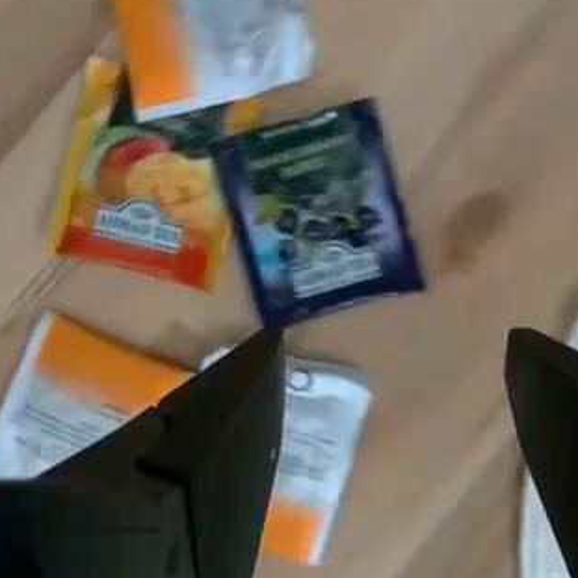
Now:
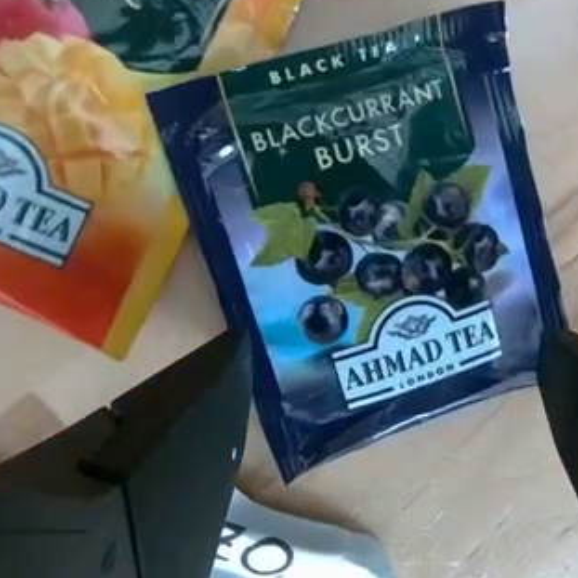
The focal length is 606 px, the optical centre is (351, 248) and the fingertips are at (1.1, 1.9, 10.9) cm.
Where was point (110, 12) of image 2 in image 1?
[175, 137]
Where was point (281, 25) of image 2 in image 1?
[251, 119]
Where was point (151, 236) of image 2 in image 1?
[213, 232]
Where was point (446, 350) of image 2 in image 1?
[348, 270]
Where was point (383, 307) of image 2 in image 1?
[315, 245]
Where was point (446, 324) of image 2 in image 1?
[349, 256]
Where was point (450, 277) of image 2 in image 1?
[350, 232]
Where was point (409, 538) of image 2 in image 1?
[370, 365]
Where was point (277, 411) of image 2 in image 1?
[265, 301]
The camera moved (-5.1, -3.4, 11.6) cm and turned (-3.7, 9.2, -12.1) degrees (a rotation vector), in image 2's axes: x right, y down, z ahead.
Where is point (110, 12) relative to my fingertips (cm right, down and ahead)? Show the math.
Match in image 1: (175, 137)
Lens distortion: small, but the parallax is too slight for a reliable depth
Depth by eye ≈ 10.6 cm
Right of the camera = (x - centre x) * depth / focal length = (110 - 351) * 10.6 / 606 = -4.2 cm
Down from the camera = (y - centre y) * depth / focal length = (12 - 248) * 10.6 / 606 = -4.1 cm
Offset = (right, down, depth) - fingertips = (-4.2, -4.1, 10.6) - (1.1, 1.9, 10.9) = (-5.3, -6.0, -0.3) cm
Would the fingertips close on that exact spot? no
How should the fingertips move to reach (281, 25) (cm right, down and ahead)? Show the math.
Match in image 1: (251, 119)
Lens distortion: small
With the camera's turn undone = (251, 119) rotated by (3.7, -9.2, 12.1) degrees = (181, 42)
Shift in x = 181 - 281 = -100 px
Pixels from centre = 181 - 351 = -170 px
Depth = (focal length * move right - pixels from centre * move ahead) / shift = (606 * (-5.1) - (-170) * 11.6) / (-100) = (-3090.6 - (-1972)) / (-100) = -1118.6 / (-100) = 11.2 cm
Right of the camera = (x - centre x) * depth / focal length = (281 - 351) * 11.2 / 606 = -1.3 cm
Down from the camera = (y - centre y) * depth / focal length = (25 - 248) * 11.2 / 606 = -4.1 cm
Offset = (right, down, depth) - fingertips = (-1.3, -4.1, 11.2) - (1.1, 1.9, 10.9) = (-2.4, -6.0, 0.3) cm
Would the fingertips close on that exact spot? no
